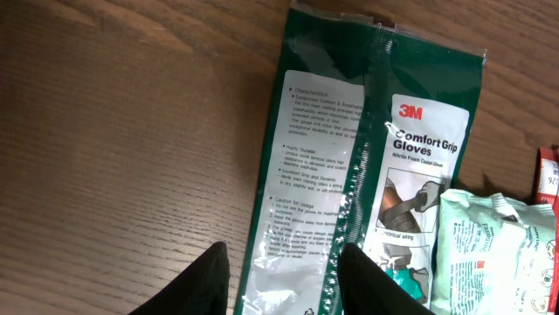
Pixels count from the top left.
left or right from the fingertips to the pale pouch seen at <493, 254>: right
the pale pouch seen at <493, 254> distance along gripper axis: 0.067 m
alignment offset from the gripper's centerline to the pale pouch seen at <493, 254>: 0.140 m to the right; 0.065 m down
